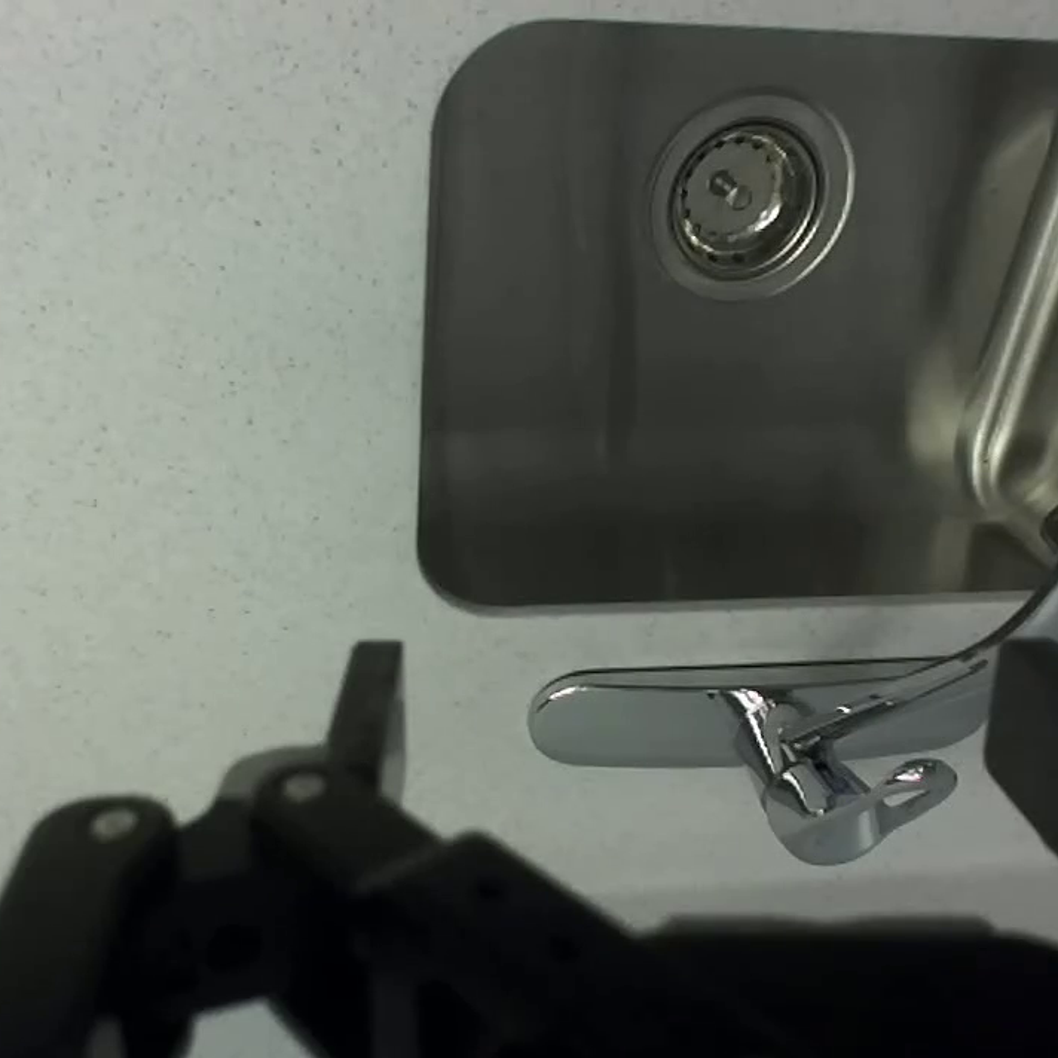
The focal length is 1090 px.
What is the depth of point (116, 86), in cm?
38.5
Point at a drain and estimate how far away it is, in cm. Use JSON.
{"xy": [757, 161], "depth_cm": 59.1}
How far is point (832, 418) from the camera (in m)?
0.663
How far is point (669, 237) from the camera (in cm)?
60.2
